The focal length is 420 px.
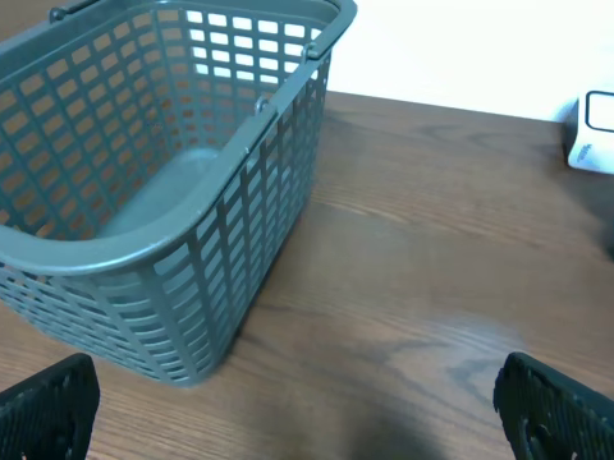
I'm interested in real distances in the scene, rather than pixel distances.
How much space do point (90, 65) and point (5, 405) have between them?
1.613 ft

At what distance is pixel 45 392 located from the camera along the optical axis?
0.255ft

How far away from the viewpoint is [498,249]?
567 mm

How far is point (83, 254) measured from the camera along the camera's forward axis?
7.90 inches

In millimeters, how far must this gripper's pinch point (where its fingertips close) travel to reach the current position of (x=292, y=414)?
356

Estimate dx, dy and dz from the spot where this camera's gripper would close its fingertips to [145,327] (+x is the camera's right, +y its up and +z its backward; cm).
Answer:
(-10.8, -3.4, -18.7)

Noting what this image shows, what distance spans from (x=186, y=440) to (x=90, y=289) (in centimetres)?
23.4

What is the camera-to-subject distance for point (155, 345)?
1.018 feet

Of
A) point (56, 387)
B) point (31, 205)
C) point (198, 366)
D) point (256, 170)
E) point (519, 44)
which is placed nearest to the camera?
point (56, 387)

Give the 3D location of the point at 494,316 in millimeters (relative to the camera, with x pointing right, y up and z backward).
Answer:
(221, -102, -496)

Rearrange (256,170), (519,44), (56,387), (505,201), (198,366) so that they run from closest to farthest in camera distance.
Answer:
(56,387)
(256,170)
(198,366)
(505,201)
(519,44)

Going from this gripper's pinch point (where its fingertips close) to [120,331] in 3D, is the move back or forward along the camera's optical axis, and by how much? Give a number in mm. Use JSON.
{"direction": "forward", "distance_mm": 197}

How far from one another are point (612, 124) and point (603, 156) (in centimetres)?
5.1

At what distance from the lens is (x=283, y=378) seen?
1.450ft

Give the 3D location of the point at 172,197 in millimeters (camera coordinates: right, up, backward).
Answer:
(-206, 50, -628)

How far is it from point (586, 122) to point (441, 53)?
0.265 metres

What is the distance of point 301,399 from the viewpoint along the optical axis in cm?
42.7

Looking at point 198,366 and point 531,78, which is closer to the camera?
point 198,366

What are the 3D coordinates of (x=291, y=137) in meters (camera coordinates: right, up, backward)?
(-0.015, 0.084, -0.376)

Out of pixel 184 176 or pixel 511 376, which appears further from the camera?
pixel 184 176

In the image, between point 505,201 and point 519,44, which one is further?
point 519,44

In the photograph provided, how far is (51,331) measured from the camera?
0.398m

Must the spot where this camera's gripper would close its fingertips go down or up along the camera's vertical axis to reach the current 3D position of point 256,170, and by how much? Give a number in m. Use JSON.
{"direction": "up", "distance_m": 0.078}

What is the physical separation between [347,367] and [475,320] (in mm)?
165

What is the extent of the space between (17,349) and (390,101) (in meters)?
0.745

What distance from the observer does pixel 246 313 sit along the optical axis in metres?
0.496

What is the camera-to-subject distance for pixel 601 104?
67.8 cm
